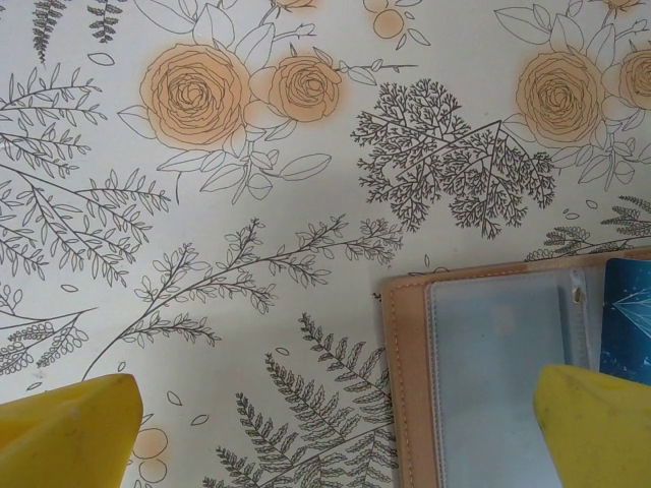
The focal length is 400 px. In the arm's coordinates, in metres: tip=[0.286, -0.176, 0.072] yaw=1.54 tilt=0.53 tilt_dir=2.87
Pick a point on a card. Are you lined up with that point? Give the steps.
Card: at (627, 289)
Spot straight below the gripper: (314, 344)
Error right in the image ~ 0.119 m
Error up in the image ~ 0.019 m
Image right, in the arm's axes = (cos(yaw), sin(yaw)) = (cos(1.54), sin(1.54)) = (0.031, 1.000)
Image up, in the arm's axes = (-sin(yaw), cos(yaw)) = (-1.000, 0.031)
Move = error right * image right + error up * image up = 0.119 * (0.031, 1.000) + 0.019 * (-1.000, 0.031) = (-0.015, 0.120) m
Goal = tip + move = (0.286, -0.176) + (-0.015, 0.120) = (0.271, -0.056) m
Length of the move = sqrt((-0.015)**2 + 0.120**2) = 0.121 m
Lined up (within 0.02 m)? 0.121 >= 0.02, so no
